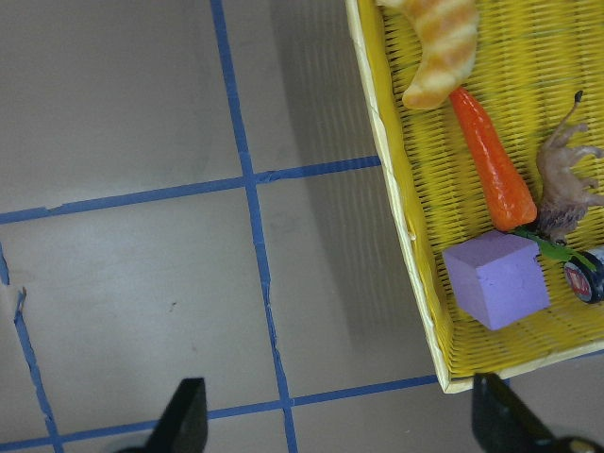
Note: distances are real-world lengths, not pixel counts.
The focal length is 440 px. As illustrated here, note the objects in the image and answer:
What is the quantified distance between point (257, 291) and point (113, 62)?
0.24 metres

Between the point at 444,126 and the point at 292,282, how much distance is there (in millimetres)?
205

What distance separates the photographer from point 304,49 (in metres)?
0.39

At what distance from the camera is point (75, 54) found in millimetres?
376

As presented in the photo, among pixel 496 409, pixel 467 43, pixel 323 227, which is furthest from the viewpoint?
pixel 323 227

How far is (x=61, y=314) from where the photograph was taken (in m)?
0.43

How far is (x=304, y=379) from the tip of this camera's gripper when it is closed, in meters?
0.31

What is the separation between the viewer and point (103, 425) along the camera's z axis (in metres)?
0.46

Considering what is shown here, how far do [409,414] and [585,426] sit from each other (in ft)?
0.68

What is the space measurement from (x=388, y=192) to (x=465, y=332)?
0.586 ft

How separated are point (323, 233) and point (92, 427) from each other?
12.45 inches

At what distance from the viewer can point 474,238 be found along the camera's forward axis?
1.350 ft

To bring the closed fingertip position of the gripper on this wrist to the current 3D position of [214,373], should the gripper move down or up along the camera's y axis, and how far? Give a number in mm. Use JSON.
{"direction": "down", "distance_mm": 91}

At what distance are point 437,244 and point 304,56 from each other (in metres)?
0.21

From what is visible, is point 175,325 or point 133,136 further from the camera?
point 175,325

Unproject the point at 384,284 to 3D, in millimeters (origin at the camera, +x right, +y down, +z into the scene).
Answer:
(81, 56, 438)

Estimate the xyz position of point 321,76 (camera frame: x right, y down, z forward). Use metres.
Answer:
(0.016, -0.135, 0.392)

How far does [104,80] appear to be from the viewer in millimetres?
382

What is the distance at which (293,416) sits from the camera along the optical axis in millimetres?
466

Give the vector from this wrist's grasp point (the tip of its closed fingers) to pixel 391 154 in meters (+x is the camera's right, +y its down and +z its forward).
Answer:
(0.055, -0.114, 0.175)

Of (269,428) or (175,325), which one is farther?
(269,428)

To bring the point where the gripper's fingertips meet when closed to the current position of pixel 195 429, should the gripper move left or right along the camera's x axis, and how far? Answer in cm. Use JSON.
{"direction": "left", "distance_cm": 4.5}

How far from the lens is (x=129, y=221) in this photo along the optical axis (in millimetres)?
410

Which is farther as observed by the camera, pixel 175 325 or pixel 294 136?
pixel 175 325

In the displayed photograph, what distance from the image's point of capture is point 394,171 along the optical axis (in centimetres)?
33.9

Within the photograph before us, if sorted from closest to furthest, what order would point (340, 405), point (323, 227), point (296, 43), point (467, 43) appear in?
point (467, 43) < point (296, 43) < point (323, 227) < point (340, 405)

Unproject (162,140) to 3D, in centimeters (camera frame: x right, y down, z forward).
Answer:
(-12.7, -8.0, 39.6)
